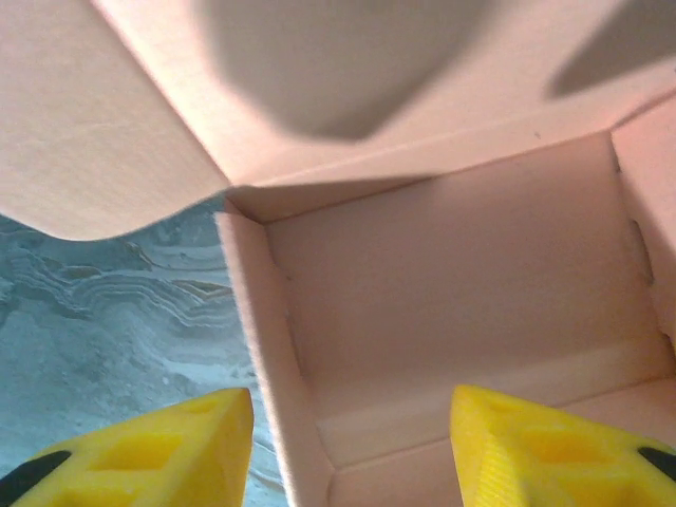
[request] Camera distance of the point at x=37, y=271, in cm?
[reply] The depth is 16.9 cm.
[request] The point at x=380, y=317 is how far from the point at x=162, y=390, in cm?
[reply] 9.1 cm
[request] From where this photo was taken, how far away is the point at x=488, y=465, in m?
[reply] The depth is 0.069 m.
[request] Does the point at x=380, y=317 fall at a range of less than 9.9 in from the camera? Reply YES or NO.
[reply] YES.
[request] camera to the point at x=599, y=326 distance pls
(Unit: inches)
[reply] Around 6.4 in.
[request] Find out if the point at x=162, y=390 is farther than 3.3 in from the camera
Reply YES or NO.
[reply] YES.
